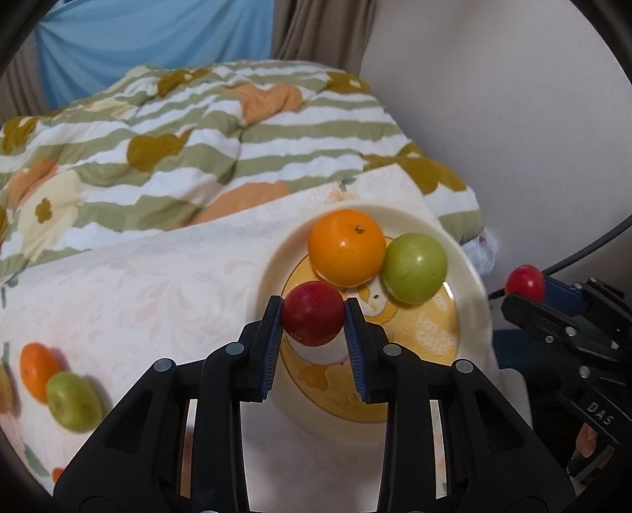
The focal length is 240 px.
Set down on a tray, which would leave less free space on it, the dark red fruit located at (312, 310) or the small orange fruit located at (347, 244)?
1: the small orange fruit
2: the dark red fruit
1
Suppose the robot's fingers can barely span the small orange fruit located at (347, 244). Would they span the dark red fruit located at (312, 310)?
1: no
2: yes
2
